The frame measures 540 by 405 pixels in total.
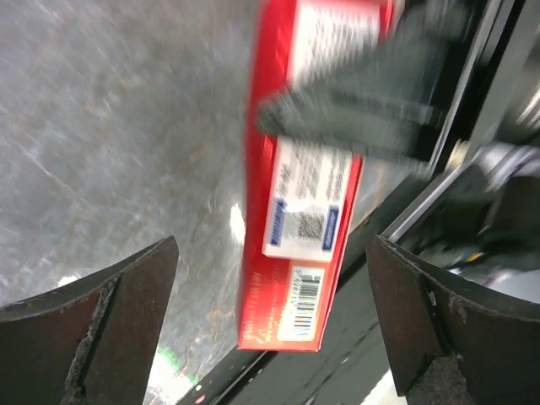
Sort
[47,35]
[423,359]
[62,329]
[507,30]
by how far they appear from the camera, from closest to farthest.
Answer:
[62,329], [423,359], [507,30], [47,35]

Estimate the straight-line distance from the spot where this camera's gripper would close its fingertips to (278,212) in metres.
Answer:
0.022

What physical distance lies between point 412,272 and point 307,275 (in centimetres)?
8.0

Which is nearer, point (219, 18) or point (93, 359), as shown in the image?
point (93, 359)

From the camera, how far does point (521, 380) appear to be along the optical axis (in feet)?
0.195

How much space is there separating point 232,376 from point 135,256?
0.253 m

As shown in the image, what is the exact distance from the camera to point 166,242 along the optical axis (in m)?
0.137

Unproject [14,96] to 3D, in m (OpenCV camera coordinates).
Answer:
(-0.212, -0.087, 0.267)

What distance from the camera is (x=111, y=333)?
0.090m

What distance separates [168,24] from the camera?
1.017 ft

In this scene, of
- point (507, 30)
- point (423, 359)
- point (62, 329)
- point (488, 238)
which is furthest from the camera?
point (488, 238)

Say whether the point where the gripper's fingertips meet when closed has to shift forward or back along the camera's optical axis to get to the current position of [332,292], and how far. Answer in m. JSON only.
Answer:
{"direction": "forward", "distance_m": 0.031}

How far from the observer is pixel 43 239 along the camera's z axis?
0.269 m

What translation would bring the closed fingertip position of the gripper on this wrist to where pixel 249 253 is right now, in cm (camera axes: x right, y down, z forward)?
(-1.2, 0.7, 2.3)

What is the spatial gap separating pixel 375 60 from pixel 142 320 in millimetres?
138

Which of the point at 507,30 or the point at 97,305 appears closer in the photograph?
the point at 97,305

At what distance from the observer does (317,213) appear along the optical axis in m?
0.167

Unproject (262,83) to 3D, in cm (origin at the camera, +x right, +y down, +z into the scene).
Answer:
(-0.6, -5.8, 16.0)

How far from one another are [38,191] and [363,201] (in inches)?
12.32

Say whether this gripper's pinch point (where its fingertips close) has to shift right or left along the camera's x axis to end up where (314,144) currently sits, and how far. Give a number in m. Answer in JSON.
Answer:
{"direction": "right", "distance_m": 0.020}

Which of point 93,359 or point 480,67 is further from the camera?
point 480,67

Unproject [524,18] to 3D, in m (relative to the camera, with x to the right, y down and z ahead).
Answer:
(0.098, -0.073, 0.129)

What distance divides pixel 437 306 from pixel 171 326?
26.9 cm

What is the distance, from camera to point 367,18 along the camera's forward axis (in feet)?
0.483

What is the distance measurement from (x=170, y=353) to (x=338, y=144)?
0.253 meters

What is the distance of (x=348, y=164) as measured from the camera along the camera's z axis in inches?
6.36

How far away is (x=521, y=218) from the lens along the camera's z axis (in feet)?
0.927
